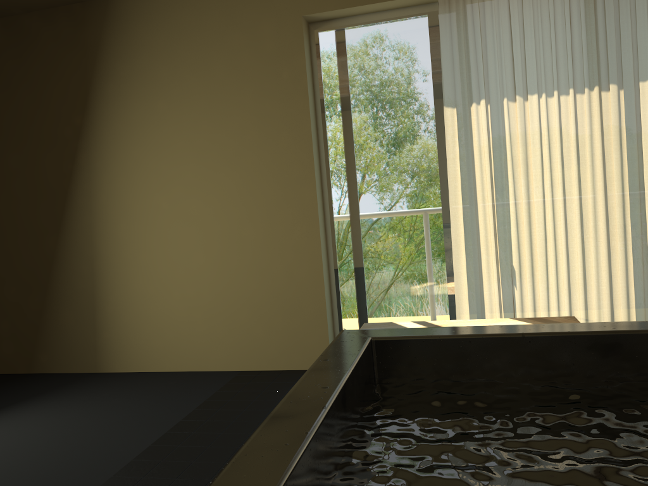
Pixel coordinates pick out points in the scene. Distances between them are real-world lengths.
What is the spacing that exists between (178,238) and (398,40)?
200 cm

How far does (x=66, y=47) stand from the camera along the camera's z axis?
402 cm

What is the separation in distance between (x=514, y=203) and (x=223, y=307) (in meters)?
2.03

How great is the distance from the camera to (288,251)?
3.73 m

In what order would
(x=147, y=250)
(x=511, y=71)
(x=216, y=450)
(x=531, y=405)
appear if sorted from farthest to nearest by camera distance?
(x=147, y=250) → (x=511, y=71) → (x=216, y=450) → (x=531, y=405)

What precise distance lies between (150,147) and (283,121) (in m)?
0.99

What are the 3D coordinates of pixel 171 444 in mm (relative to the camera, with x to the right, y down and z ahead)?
(-736, 1012, 2703)

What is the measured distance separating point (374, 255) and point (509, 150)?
1085 mm

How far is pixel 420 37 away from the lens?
142 inches

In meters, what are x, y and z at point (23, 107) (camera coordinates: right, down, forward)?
(-2.22, -0.94, 4.14)

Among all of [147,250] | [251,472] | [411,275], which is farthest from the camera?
[147,250]

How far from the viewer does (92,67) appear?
3982 mm

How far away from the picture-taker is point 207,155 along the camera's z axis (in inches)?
150

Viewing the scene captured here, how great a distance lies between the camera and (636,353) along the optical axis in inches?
48.8

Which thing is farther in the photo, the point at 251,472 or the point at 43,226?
the point at 43,226

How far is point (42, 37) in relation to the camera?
4057 mm

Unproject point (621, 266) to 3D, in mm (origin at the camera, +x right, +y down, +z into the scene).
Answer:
(1719, 187, 3246)

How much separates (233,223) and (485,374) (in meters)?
2.72

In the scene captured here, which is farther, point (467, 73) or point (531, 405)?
point (467, 73)

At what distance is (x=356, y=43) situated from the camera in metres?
3.71

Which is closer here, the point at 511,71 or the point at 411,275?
the point at 511,71

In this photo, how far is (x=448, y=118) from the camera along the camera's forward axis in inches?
134

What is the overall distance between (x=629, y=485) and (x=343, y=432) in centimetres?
45
